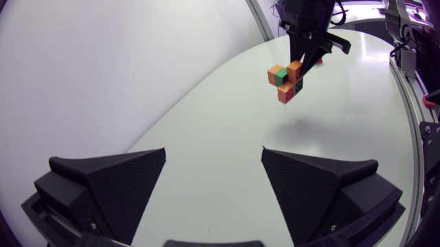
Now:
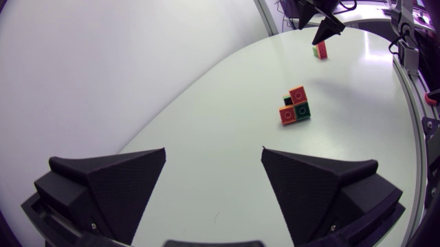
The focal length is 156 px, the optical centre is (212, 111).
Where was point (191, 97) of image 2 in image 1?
[188, 106]
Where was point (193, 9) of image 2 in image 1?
[188, 17]
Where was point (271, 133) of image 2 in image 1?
[267, 140]
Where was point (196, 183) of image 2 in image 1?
[194, 192]
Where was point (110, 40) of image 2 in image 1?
[106, 50]
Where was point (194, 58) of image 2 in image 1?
[191, 66]
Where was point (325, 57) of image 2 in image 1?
[321, 63]
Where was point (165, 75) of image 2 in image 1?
[162, 84]
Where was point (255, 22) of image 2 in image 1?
[250, 28]
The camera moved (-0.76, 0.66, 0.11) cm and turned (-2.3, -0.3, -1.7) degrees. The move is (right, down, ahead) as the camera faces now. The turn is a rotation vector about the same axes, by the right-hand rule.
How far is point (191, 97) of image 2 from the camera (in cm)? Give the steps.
In image 1: (188, 106)
Lens distortion: small
Without the rotation = (188, 106) rotated by (2.3, 0.3, 1.7) degrees = (189, 99)
Disparity in x = 189 - 191 = -2 px, too small to triangulate
Depth ≈ 65.8 cm
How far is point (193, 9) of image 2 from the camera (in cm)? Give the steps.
In image 1: (188, 17)
Lens distortion: too large to triangulate
Depth ≈ 75.3 cm
